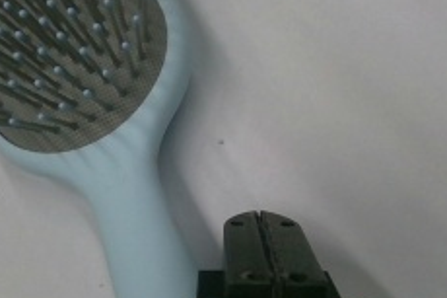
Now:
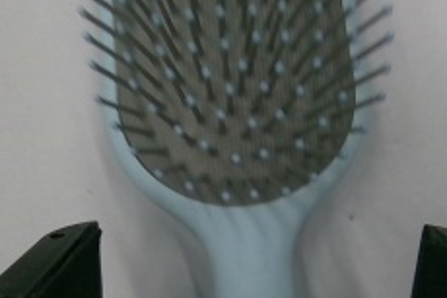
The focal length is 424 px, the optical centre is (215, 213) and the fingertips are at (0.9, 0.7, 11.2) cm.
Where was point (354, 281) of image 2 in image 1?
[236, 192]
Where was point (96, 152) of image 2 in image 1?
out of view
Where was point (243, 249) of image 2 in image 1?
[103, 174]
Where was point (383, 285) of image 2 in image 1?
[264, 186]
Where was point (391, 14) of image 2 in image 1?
out of view
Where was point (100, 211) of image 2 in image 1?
[4, 207]
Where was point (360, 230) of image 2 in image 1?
[233, 149]
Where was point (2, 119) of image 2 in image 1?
out of view
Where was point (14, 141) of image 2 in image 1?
out of view
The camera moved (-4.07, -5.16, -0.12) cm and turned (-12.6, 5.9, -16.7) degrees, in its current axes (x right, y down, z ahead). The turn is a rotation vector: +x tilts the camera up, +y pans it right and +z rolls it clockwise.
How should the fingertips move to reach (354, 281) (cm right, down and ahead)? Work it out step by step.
Same point in image 1: (236, 192)
Lens distortion: small
Corrected for the turn = (236, 192) rotated by (12.6, -5.9, 16.7) degrees = (212, 98)
Parallax in y = 98 - 281 = -183 px
Pixels from centre = 98 - 213 = -115 px
Depth = (focal length × move down - pixels from centre × move ahead) / parallax = (424 × (-5.16) - (-115) × (-0.12)) / (-183) = (-2187.84 - 13.8) / (-183) = -2201.64 / (-183) = 12.0 cm
Right of the camera = (x - centre x) × depth / focal length = (354 - 215) × 12.0 / 424 = 3.9 cm
Down from the camera = (y - centre y) × depth / focal length = (281 - 213) × 12.0 / 424 = 1.9 cm
Offset = (right, down, depth) - fingertips = (3.9, 1.9, 12.0) - (0.9, 0.7, 11.2) = (3.0, 1.2, 0.8) cm
Between the fingers? maybe
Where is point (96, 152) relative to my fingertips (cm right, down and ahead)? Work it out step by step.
Same point in image 1: out of view, so can't triangulate
Depth by eye ≈ 12.7 cm
Right of the camera = (x - centre x) × depth / focal length = (96 - 215) × 12.7 / 424 = -3.6 cm
Down from the camera = (y - centre y) × depth / focal length = (152 - 213) × 12.7 / 424 = -1.8 cm
Offset = (right, down, depth) - fingertips = (-3.6, -1.8, 12.7) - (0.9, 0.7, 11.2) = (-4.5, -2.5, 1.5) cm
Between the fingers? no
